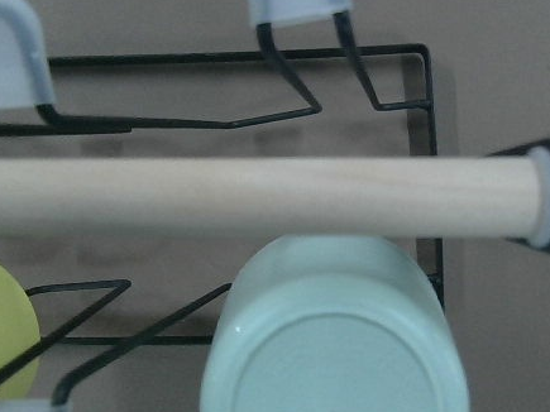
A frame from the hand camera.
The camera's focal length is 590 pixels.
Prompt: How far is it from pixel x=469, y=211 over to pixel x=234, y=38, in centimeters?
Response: ~20.8 centimeters

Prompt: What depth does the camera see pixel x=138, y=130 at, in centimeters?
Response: ~28.7 centimeters

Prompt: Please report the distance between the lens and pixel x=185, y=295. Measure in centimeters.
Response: ~28.5 centimeters

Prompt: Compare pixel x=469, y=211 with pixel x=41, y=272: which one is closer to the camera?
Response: pixel x=469, y=211

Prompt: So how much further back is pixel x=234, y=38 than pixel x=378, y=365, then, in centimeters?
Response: ~15.9 centimeters

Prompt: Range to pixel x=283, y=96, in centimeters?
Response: ~27.8 centimeters

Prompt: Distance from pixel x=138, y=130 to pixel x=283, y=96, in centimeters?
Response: ~7.2 centimeters

